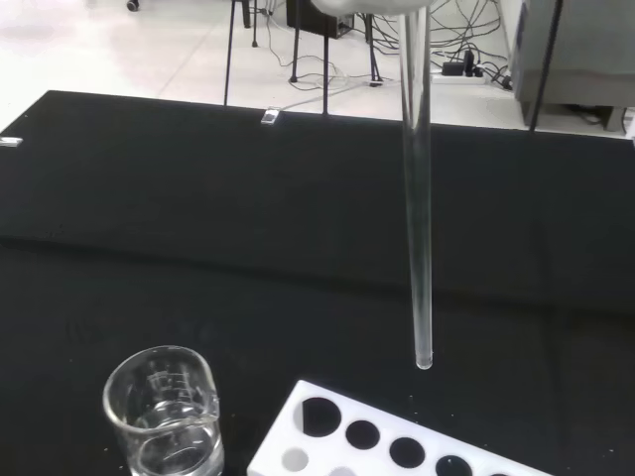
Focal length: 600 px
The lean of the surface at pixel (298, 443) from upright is 86 deg.
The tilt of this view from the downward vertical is 50 deg.
